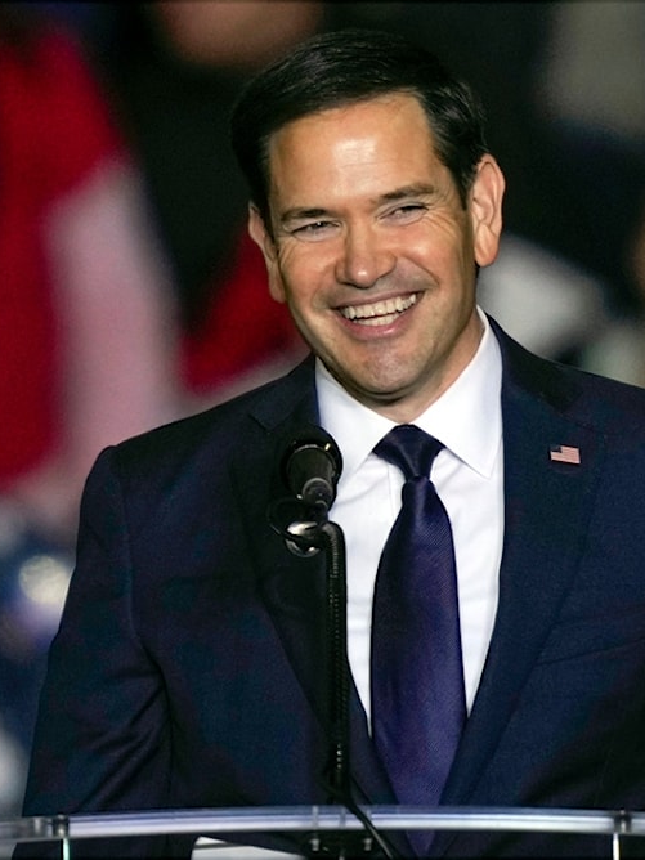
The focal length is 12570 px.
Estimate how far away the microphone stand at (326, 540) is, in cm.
817.2
